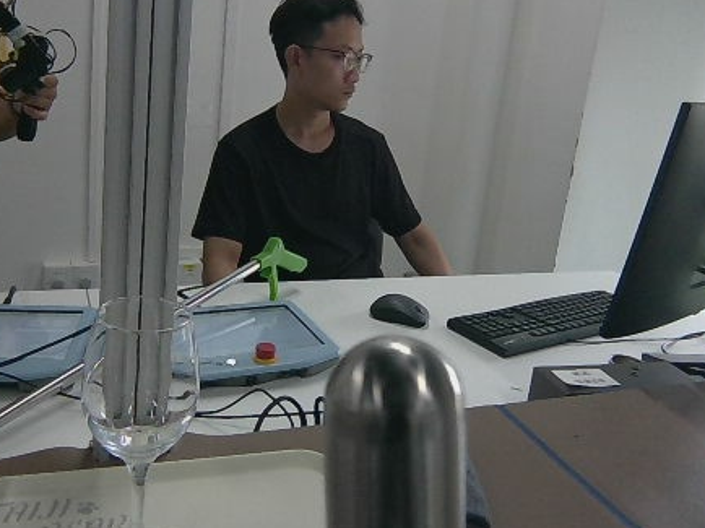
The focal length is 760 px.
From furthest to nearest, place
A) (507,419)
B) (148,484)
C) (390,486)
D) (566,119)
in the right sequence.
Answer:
1. (566,119)
2. (507,419)
3. (148,484)
4. (390,486)

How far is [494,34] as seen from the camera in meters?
2.583

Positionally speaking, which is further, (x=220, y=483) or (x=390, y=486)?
(x=220, y=483)

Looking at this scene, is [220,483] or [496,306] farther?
[496,306]

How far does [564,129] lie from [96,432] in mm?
2115

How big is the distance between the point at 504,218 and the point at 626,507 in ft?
6.503

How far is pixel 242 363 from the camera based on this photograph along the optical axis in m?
1.065

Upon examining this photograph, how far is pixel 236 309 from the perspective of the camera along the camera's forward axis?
1249 mm

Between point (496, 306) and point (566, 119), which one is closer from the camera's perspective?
point (496, 306)

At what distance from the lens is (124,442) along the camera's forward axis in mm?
494

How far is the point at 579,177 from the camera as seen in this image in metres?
2.378

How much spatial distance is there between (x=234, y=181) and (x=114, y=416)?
1.266m

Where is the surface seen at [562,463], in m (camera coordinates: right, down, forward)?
(0.207, 0.197, 0.758)

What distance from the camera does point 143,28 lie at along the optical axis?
563mm

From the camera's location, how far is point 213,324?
46.77 inches

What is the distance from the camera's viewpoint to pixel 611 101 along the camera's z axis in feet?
7.669

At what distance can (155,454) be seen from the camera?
50.8 cm

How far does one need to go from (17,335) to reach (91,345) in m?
0.654

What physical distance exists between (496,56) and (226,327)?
1771 mm

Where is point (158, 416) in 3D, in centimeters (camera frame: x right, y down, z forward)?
(-12.6, 9.9, 49.3)

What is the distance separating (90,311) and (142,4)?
0.706 metres

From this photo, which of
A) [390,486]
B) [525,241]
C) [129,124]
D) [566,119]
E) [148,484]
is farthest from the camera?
[525,241]

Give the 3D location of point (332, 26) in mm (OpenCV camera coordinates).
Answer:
(-44, -520, 1635)
